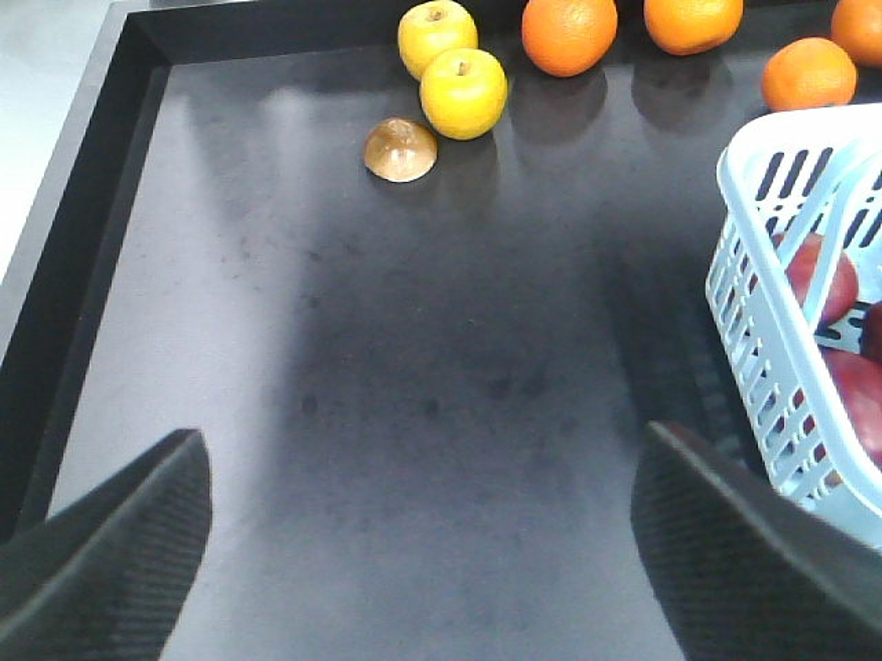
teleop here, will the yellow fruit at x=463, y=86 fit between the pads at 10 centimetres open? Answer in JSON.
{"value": true}
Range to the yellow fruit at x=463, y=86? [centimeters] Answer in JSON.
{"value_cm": 60.8}
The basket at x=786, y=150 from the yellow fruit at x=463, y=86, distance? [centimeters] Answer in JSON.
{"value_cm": 27.3}
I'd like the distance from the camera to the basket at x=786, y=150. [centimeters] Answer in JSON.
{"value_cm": 44.7}
